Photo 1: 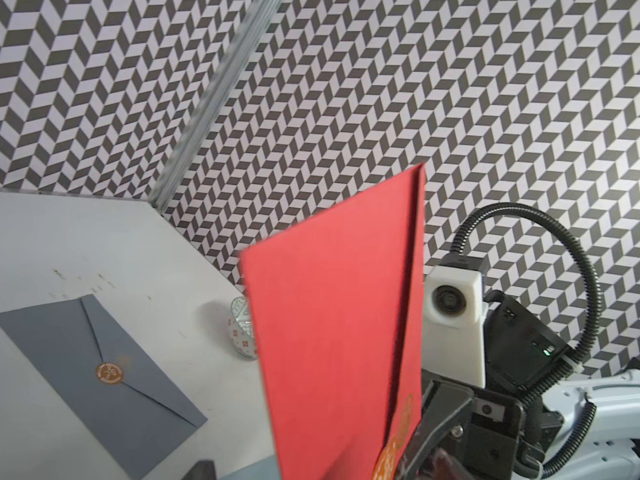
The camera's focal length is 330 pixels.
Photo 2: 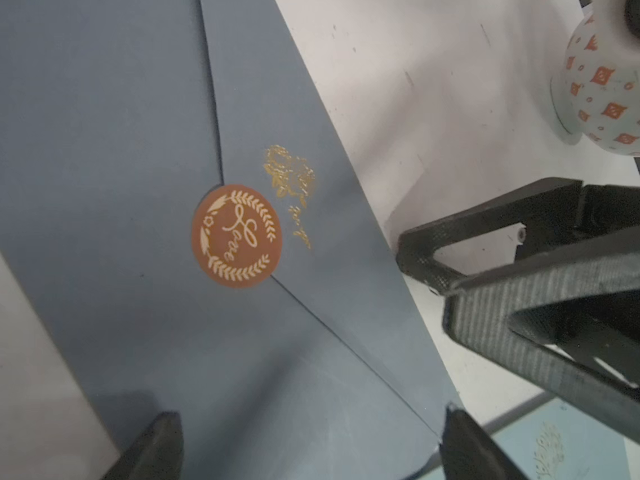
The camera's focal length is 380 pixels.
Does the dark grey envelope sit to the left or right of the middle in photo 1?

left

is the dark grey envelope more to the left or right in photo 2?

left

